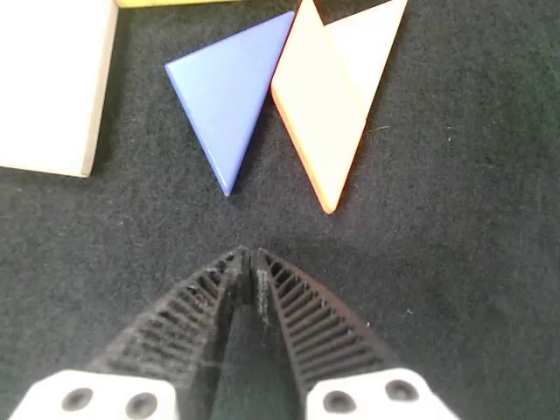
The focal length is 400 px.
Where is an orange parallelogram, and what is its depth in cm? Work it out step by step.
Pixel: (319, 108)
Edge pixels: (274, 75), (370, 107)
Size in pixels = sqrt((370 - 274)^2 + (107 - 75)^2) = 101 px
Real size ≈ 3.4 cm
Depth = focal length * real size / size in pixels = 400 * 3.4 / 101 = 13.5 cm
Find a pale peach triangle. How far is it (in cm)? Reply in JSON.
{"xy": [367, 45], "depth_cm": 13.8}
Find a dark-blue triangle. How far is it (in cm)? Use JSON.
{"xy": [228, 90], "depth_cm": 12.9}
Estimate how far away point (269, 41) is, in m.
0.132
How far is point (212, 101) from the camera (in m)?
0.128
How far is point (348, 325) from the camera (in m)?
0.095
